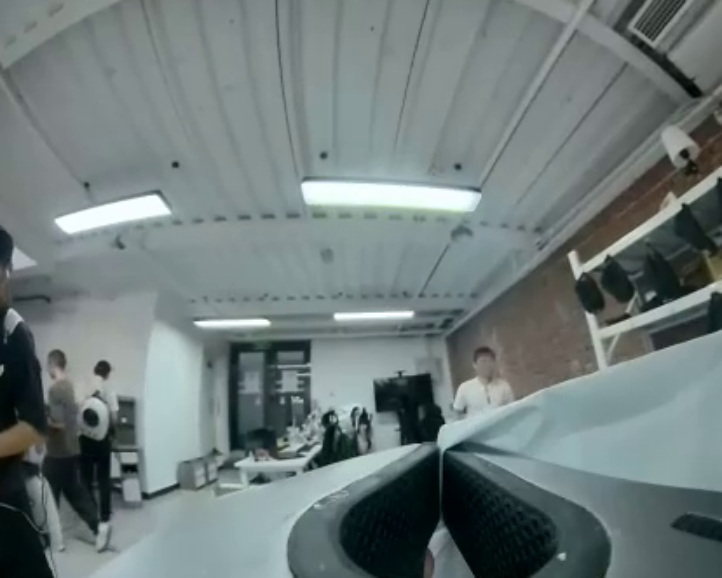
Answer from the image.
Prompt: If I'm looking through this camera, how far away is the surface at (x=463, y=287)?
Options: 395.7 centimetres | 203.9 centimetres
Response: 395.7 centimetres

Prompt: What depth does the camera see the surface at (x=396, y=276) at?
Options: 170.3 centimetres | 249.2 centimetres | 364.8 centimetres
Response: 364.8 centimetres

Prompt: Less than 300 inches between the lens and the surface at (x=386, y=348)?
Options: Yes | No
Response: Yes

